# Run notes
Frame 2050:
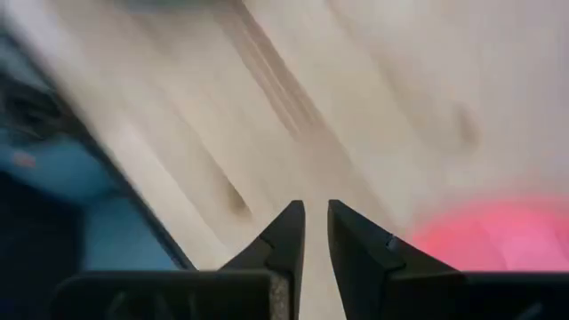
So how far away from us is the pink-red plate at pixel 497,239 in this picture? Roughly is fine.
about 8 inches
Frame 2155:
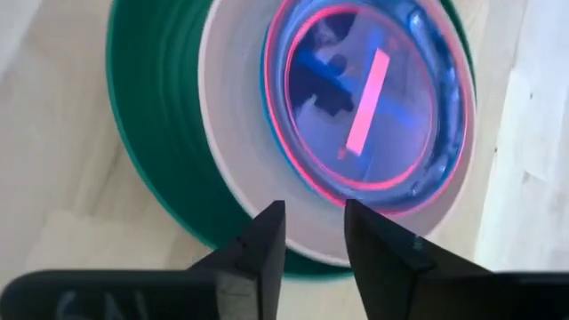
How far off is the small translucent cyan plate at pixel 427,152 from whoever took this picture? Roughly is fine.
about 8 inches
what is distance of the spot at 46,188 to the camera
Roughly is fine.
about 6 inches
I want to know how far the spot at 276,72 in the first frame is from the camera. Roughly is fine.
about 9 inches
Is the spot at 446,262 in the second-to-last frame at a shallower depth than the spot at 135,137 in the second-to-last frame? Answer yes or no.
yes
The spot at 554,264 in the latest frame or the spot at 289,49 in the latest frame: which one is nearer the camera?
the spot at 289,49 in the latest frame
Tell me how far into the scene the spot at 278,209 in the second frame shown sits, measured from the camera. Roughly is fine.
about 4 inches
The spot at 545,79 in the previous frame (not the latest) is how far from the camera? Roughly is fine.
about 7 inches
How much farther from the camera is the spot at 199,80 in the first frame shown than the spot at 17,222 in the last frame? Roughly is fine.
3 inches
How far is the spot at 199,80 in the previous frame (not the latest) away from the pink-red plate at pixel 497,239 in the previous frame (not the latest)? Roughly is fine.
about 10 inches
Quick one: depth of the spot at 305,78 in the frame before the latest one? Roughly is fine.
about 8 inches
